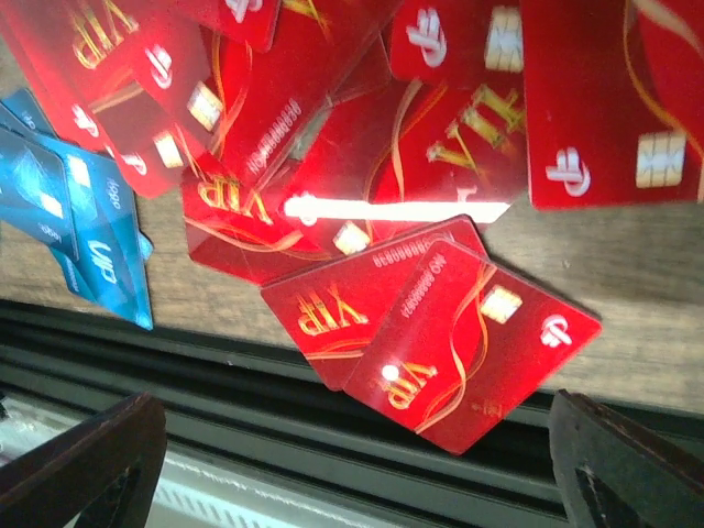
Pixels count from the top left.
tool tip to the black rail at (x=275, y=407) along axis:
3.3 in
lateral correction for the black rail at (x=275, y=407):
left
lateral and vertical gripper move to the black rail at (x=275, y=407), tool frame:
left by 1.5 in, then down by 3.1 in
